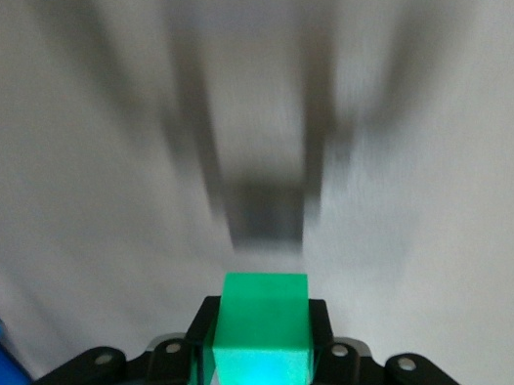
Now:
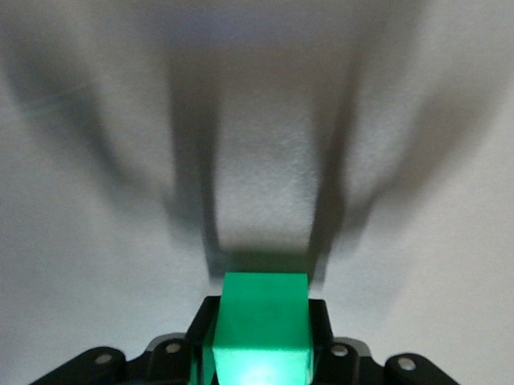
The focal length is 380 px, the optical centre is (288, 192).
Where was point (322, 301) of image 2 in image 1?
on the gripper
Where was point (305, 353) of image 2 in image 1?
moved
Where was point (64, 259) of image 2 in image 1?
hidden
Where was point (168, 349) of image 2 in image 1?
on the gripper
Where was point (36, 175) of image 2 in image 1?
hidden
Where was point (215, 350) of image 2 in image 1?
moved
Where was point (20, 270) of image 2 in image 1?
hidden
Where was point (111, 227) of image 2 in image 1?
hidden
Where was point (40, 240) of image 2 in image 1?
hidden
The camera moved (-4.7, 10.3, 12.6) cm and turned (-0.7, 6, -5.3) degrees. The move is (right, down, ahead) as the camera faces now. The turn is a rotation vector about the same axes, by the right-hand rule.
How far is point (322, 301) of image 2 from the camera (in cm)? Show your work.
In image 1: it moves with the camera, so can't triangulate
Depth ~ 15.9 cm
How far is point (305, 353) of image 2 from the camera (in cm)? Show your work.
In image 1: it moved, so can't triangulate
Depth ~ 12.2 cm
